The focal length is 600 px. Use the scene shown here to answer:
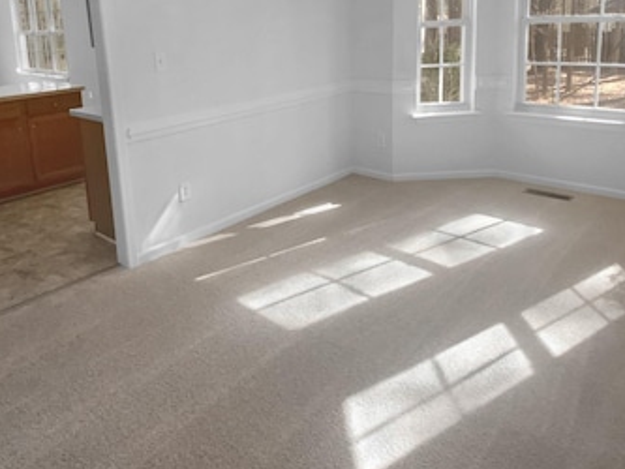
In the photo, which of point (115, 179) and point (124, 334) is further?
point (115, 179)

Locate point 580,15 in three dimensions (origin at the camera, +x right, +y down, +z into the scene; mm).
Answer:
(2105, -1738, 4739)

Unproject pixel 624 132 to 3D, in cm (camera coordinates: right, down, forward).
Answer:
(236, -80, 473)

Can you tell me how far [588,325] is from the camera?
3.07 m

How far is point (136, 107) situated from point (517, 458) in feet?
8.87

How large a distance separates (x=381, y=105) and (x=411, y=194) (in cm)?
86

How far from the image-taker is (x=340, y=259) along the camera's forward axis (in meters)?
3.84

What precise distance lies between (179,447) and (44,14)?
18.2ft

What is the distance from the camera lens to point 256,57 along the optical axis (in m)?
4.35

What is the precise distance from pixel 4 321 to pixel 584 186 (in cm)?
435

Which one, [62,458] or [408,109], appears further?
[408,109]

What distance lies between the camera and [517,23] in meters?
4.97

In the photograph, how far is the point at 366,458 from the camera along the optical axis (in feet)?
7.37

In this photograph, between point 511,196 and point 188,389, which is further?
point 511,196

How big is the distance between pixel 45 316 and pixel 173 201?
1.15 m

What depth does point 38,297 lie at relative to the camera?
3400 millimetres

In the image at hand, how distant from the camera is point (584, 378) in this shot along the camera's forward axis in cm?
268

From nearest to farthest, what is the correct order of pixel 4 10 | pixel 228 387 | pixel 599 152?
pixel 228 387 → pixel 599 152 → pixel 4 10

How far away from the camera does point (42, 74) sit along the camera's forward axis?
6.38m

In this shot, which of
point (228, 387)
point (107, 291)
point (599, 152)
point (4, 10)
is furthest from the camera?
point (4, 10)

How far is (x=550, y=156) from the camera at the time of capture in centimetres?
515

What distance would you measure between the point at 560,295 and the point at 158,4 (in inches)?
112

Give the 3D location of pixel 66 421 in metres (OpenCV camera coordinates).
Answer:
(-0.98, 0.73, 2.42)
